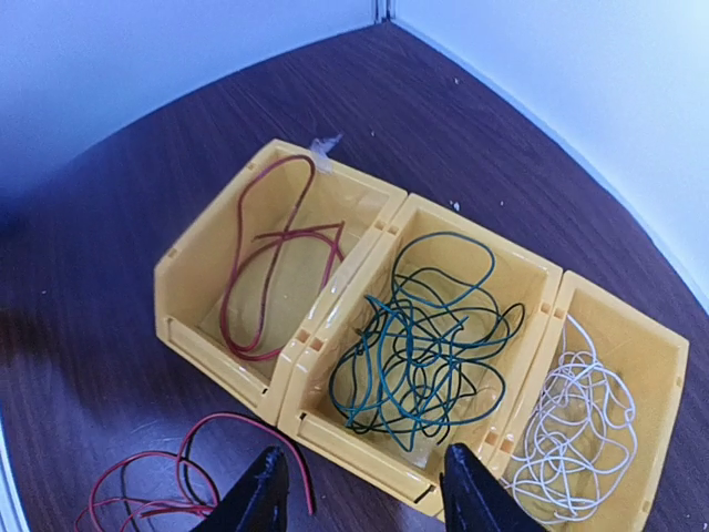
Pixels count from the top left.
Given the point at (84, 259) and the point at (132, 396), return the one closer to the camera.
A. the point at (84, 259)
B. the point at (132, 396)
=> B
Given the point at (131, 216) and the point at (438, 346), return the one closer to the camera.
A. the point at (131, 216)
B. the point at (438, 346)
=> B
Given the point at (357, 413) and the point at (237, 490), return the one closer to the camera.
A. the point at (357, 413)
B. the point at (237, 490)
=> B
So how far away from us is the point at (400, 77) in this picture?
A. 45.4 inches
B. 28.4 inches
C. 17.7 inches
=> C
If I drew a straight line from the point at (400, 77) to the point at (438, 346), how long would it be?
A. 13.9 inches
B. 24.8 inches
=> A
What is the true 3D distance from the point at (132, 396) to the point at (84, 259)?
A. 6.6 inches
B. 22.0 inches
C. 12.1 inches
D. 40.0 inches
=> A
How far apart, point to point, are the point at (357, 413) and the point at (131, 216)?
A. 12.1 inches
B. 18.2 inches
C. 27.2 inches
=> A
